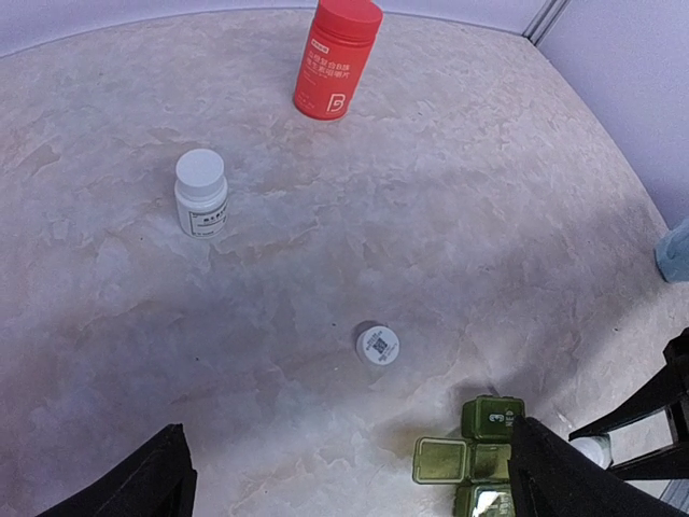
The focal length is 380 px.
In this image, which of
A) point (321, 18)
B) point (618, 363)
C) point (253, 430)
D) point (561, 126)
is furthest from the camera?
point (561, 126)

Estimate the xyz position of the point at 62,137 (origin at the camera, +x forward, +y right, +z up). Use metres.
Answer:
(0.248, -0.239, 0.103)

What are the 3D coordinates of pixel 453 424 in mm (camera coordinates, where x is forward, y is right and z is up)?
(237, 74, -114)

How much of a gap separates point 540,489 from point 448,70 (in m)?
0.478

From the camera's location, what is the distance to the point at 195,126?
11.35 inches

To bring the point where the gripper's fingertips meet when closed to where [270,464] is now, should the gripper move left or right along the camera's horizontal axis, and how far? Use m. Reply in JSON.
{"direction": "left", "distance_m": 0.045}

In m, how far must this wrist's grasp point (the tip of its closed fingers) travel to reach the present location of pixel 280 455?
0.131

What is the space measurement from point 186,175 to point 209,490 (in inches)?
7.12

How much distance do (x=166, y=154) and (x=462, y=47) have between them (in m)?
0.443

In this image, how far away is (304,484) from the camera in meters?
0.196

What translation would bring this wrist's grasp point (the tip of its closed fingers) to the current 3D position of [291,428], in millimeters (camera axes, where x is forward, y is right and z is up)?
(116, -34, -50)

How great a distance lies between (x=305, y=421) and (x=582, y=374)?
9.79 inches

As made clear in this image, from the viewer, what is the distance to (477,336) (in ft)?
0.896

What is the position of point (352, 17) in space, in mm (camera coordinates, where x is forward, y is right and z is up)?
(238, 5, 174)

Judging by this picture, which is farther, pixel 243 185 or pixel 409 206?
pixel 409 206

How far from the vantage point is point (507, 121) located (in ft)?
1.386

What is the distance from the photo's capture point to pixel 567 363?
0.286 meters

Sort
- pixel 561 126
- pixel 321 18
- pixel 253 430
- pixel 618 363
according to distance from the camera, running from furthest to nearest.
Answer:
pixel 561 126, pixel 618 363, pixel 321 18, pixel 253 430

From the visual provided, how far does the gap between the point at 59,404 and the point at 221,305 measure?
12.5cm

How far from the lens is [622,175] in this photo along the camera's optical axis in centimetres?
47.5

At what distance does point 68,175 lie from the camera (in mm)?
236

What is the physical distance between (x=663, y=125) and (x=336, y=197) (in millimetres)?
630

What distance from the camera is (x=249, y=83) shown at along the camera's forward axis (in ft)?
1.074

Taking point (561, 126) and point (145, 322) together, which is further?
point (561, 126)

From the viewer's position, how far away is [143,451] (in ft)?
0.244

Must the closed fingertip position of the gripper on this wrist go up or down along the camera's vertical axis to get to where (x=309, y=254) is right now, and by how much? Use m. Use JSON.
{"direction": "up", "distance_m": 0.054}

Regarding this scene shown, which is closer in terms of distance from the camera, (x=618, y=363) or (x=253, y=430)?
(x=253, y=430)
